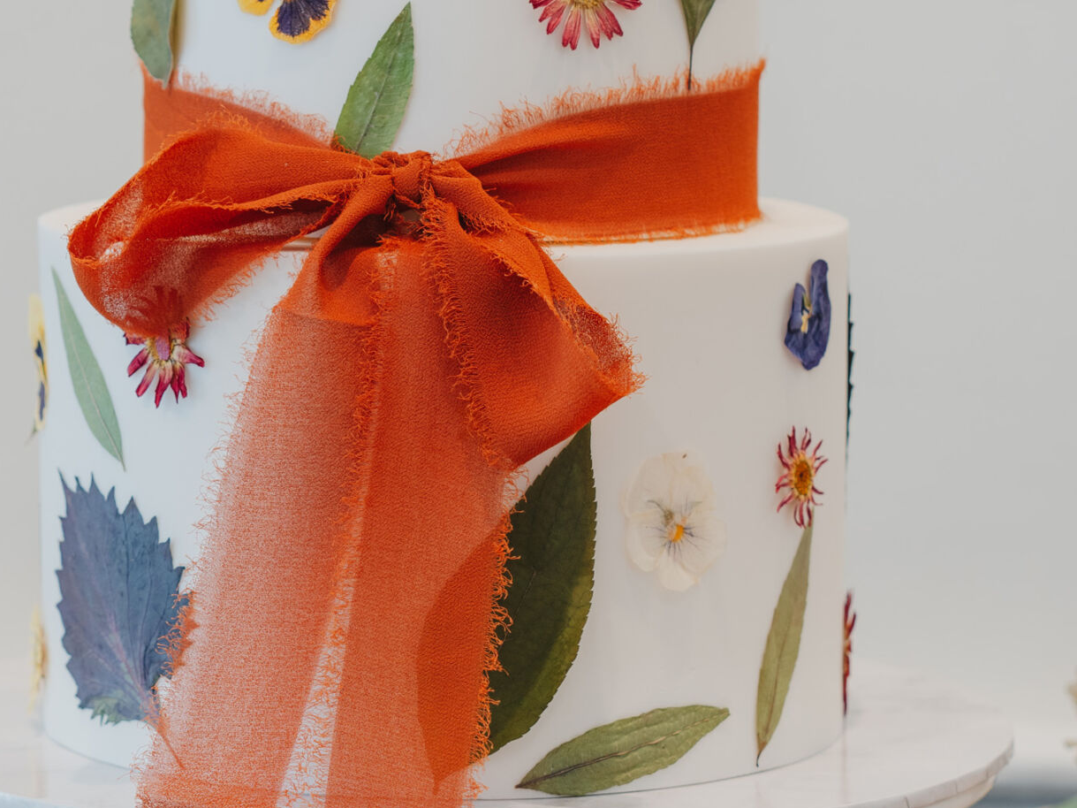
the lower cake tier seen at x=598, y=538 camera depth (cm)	94.7
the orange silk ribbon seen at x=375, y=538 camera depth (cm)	91.7
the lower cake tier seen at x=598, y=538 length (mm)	193
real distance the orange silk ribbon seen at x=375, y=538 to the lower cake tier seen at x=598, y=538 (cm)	6.1
